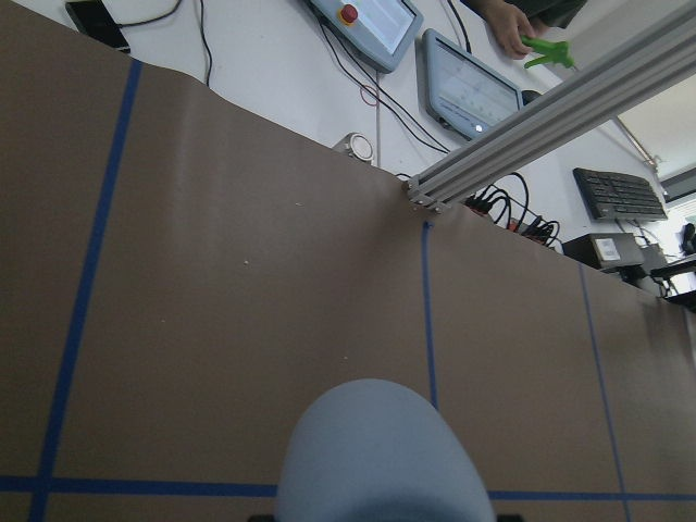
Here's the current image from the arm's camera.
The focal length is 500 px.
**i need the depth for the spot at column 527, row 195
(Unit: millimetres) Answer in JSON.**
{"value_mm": 1102}

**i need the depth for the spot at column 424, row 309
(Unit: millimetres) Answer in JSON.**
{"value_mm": 653}

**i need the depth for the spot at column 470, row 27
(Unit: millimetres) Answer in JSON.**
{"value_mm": 1251}

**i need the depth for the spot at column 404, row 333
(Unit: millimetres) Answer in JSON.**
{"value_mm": 618}

